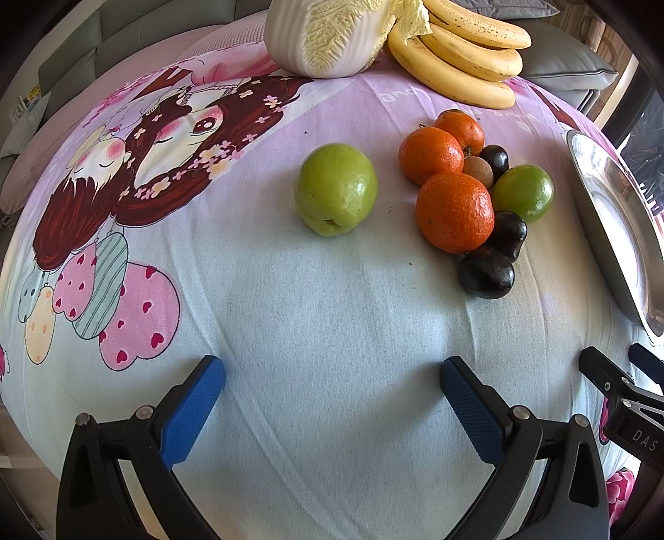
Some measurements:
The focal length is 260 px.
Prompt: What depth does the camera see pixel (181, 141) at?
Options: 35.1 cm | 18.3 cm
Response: 18.3 cm

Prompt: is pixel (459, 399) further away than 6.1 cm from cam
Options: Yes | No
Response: Yes

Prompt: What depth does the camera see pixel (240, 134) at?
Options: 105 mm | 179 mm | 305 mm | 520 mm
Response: 179 mm

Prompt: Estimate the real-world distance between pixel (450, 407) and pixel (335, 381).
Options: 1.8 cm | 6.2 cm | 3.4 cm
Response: 6.2 cm

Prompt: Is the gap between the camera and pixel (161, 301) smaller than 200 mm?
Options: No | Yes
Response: Yes

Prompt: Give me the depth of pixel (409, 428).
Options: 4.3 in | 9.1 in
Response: 4.3 in

